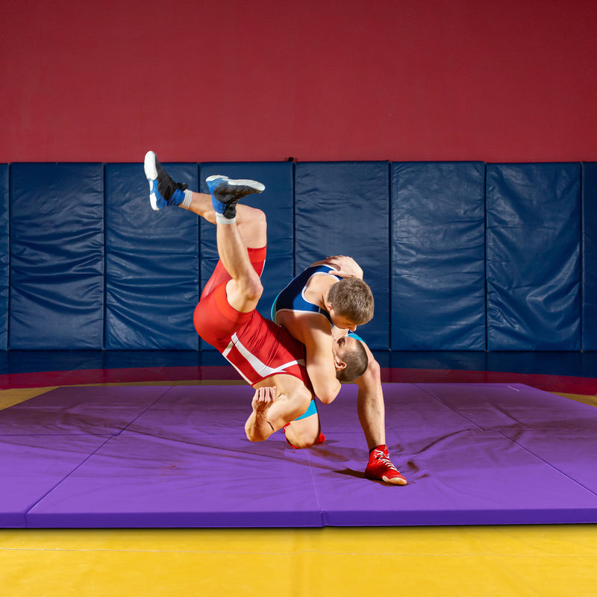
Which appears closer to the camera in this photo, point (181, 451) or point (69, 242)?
point (181, 451)

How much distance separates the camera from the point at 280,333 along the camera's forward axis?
3102mm

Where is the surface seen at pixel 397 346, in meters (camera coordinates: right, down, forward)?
(1.25, 0.61, 7.41)

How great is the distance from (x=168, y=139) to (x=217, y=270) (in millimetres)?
5020

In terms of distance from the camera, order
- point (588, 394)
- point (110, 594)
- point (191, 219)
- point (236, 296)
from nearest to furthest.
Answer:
1. point (110, 594)
2. point (236, 296)
3. point (588, 394)
4. point (191, 219)

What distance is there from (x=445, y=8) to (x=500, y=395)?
5640mm

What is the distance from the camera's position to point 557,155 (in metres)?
7.71

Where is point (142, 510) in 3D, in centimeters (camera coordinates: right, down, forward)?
(-56, 76, 210)

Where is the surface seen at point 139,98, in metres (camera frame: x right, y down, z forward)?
(-2.08, -2.60, 7.65)

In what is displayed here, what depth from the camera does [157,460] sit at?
2734mm

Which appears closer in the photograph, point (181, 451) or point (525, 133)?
point (181, 451)

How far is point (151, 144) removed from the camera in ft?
25.1

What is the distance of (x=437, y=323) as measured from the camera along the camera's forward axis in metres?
7.38

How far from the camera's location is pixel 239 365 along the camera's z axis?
9.90 ft

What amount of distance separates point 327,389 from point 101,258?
5.43 m

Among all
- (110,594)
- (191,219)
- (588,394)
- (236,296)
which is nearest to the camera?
(110,594)

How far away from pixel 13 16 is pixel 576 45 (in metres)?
7.38

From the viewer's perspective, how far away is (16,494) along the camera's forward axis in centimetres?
225

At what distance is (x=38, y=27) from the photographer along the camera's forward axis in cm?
765

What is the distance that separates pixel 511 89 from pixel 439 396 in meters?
5.22

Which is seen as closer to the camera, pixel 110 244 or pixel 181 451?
pixel 181 451

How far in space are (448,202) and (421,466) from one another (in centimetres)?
530

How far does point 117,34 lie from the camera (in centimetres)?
764
